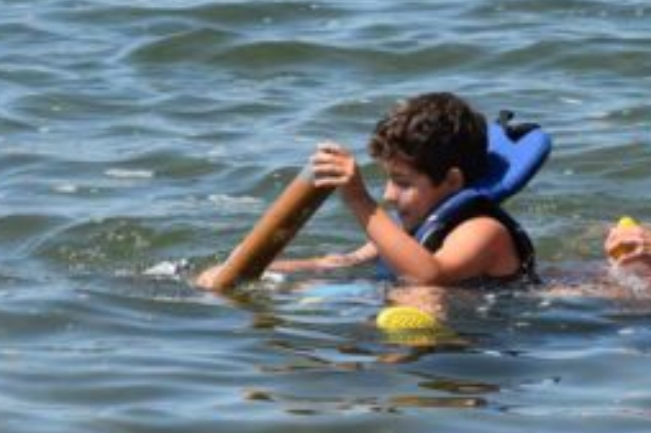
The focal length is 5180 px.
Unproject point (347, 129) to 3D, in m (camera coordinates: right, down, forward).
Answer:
(0.10, -0.39, 23.37)

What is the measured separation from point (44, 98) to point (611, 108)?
2638 mm

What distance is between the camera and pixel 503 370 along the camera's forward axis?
634 inches

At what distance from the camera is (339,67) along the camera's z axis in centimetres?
2539

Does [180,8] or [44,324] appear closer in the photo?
[44,324]

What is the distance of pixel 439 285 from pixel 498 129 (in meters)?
1.03

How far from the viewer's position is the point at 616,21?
2699 centimetres

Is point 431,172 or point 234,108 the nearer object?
point 431,172

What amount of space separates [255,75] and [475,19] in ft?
6.29

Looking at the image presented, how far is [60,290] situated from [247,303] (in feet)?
2.54

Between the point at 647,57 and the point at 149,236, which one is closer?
the point at 149,236

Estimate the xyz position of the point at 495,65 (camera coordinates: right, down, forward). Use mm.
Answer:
(833, -739, 25306)

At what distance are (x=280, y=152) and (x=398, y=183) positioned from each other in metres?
4.62

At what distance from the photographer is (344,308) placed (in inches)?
695

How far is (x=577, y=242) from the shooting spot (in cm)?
2053

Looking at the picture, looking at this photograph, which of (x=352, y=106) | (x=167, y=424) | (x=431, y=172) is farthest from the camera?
(x=352, y=106)

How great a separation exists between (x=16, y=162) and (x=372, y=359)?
5947 millimetres

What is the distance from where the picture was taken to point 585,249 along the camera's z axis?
2035 cm

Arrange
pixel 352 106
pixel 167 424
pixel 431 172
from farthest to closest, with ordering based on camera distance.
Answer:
pixel 352 106
pixel 431 172
pixel 167 424

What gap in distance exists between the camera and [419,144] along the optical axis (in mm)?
17689

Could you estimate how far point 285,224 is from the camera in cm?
1764

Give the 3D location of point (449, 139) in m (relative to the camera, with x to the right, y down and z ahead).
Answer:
(0.43, -0.26, 17.72)

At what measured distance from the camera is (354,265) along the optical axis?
19.0 meters
